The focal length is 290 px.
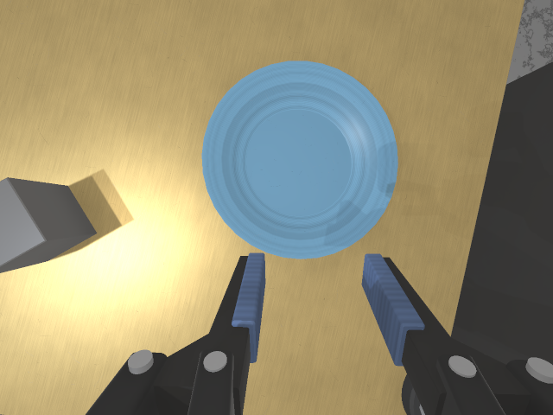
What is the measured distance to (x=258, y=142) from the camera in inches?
12.71

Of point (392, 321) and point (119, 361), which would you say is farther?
point (119, 361)

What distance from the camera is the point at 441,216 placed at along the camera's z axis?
0.346 metres

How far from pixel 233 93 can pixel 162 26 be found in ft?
0.377

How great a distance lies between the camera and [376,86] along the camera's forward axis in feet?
1.117

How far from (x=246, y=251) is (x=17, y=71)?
30.4 centimetres

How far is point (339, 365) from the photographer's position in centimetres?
33.3

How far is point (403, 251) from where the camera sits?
1.120ft

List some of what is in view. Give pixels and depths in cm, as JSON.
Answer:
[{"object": "plate", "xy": [300, 159], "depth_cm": 32.7}, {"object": "block", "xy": [38, 222], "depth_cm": 23.5}]

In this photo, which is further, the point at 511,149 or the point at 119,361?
the point at 511,149

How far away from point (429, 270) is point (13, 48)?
20.25 inches

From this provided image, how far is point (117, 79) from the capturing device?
314 mm

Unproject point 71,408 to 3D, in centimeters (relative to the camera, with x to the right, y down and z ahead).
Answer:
(-21.5, 21.0, 30.6)

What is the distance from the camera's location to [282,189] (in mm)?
325

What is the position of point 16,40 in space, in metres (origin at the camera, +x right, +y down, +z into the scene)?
(-0.271, -0.174, 0.305)

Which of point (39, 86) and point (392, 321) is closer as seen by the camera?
point (392, 321)

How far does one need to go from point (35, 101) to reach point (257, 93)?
0.231 m

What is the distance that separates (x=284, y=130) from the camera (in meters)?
0.326
